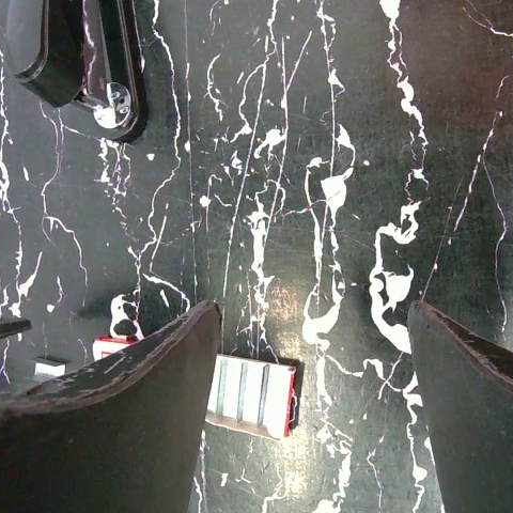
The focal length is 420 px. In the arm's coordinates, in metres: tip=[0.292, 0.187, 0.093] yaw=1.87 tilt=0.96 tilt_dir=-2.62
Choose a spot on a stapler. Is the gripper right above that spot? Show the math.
Stapler: at (73, 48)
Where the gripper would land: (363, 305)
Offset right in the image ~ -0.138 m
Offset up in the image ~ 0.136 m
Image right, in the arm's axes = (cos(yaw), sin(yaw)) = (cos(1.87), sin(1.87)) = (-0.295, 0.956)
Image up, in the arm's axes = (-sin(yaw), cos(yaw)) = (-0.956, -0.295)
Move = offset right * image right + offset up * image up = -0.138 * (-0.295, 0.956) + 0.136 * (-0.956, -0.295) = (-0.089, -0.172) m
New position = tip + move = (0.292, 0.187) + (-0.089, -0.172) = (0.203, 0.015) m
Distance to move = sqrt((-0.089)**2 + (-0.172)**2) = 0.194 m
Lined up (within 0.02 m)? 0.194 >= 0.02, so no
